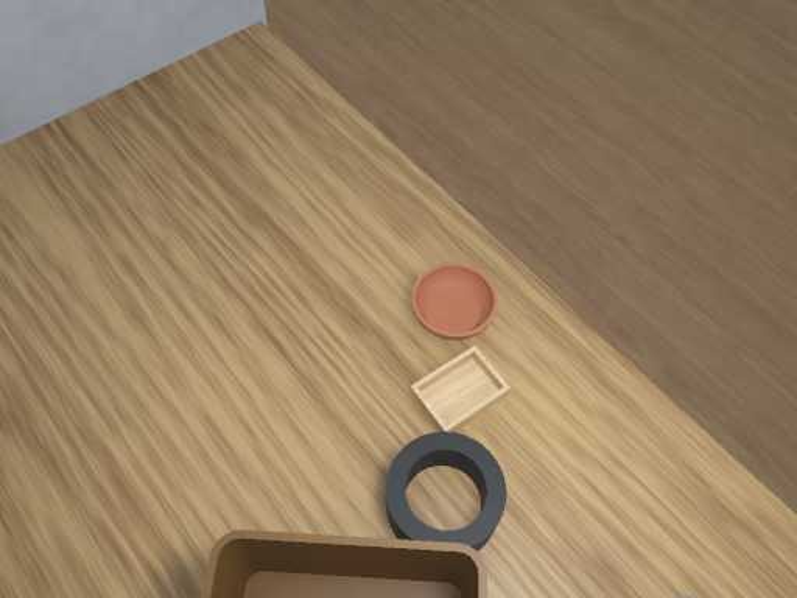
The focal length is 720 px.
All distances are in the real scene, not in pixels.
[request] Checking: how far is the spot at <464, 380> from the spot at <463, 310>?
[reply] ~3.4 in
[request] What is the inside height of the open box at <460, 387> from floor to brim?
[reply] ~0.7 in
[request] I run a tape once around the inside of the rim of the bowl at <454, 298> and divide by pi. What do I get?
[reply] ~3.4 in
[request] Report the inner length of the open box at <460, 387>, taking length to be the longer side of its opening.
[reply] ~3.0 in
